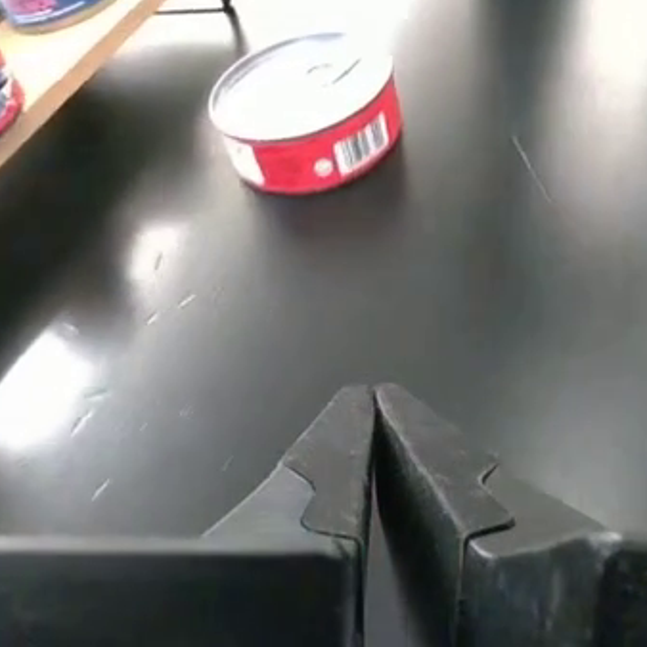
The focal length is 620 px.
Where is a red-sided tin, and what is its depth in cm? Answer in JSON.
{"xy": [303, 111], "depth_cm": 26.3}
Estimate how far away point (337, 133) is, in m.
0.256
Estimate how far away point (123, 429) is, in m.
0.221
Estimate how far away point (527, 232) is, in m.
0.234
